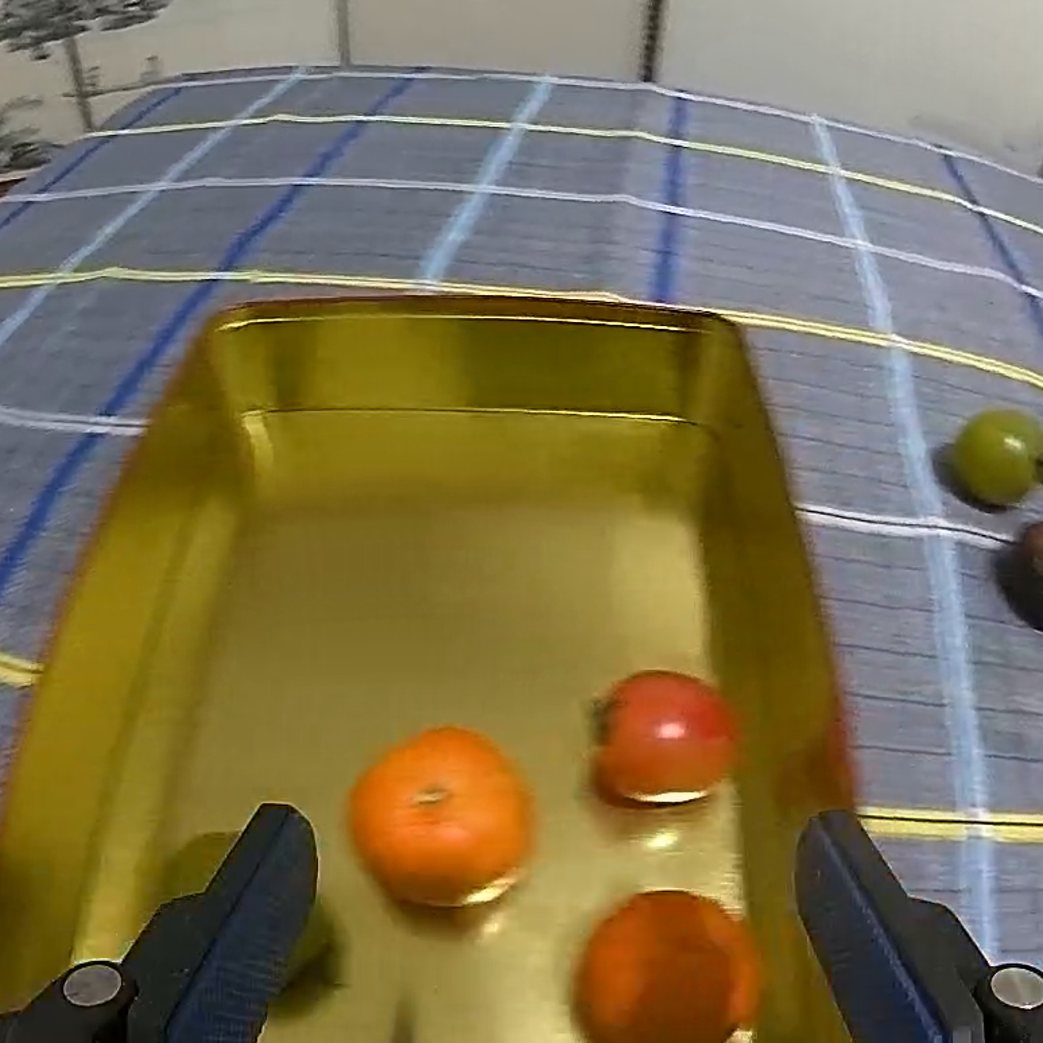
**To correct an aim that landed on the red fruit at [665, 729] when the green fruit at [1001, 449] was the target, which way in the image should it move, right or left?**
right

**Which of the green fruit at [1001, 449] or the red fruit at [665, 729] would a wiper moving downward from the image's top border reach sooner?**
the green fruit

